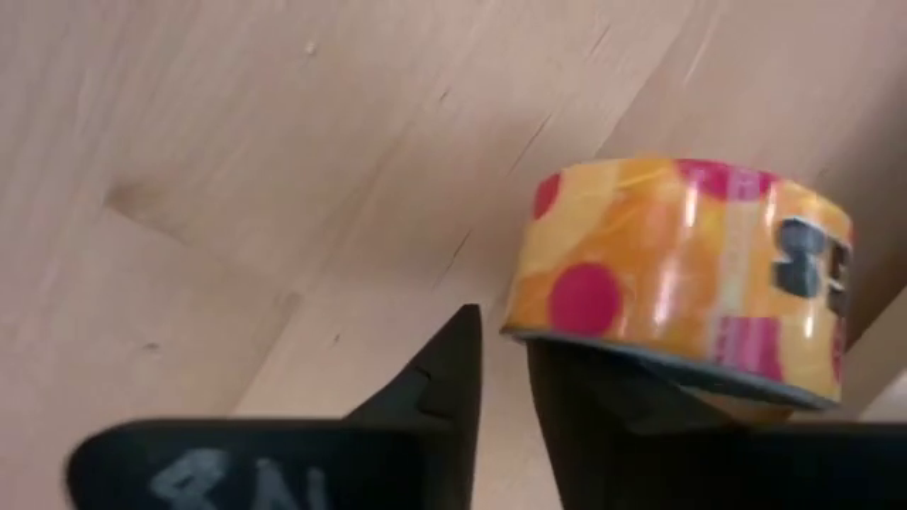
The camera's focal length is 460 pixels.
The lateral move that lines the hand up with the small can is 24 millimetres to the right.
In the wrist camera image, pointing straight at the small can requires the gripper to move up.
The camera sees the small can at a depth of 70 millimetres.
